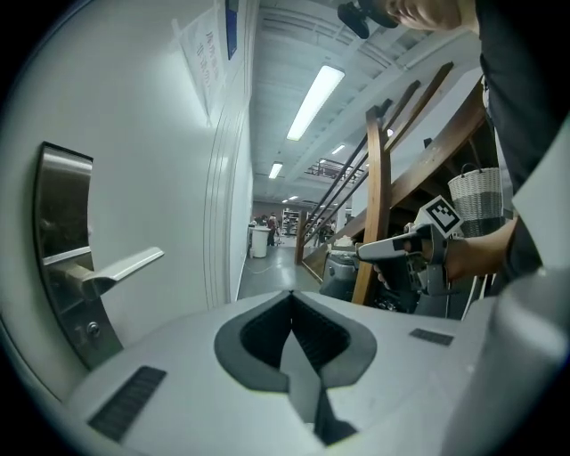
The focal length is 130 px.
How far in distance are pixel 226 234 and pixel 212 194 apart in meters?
0.379

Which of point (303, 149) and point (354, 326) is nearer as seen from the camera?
point (354, 326)

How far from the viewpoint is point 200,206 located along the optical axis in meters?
0.502

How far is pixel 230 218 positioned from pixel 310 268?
7.449 ft

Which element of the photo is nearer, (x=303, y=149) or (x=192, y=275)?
(x=192, y=275)

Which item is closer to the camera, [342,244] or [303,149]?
[342,244]

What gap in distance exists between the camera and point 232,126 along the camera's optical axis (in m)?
0.726

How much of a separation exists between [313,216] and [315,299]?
2.616 metres

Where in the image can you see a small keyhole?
[92, 329]

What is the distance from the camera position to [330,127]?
1.682 metres

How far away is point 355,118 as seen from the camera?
1236 millimetres

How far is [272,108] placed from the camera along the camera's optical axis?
1.503 m

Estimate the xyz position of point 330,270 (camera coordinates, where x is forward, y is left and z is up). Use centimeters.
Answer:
(165.7, -57.9, -57.5)

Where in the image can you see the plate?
[63, 223]

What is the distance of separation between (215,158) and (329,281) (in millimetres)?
1811

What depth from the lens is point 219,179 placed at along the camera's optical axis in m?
0.699

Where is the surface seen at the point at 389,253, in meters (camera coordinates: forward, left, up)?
(0.181, -0.164, -0.043)

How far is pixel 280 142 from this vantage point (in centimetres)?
240.3

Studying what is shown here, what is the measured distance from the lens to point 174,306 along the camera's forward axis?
29.4 centimetres
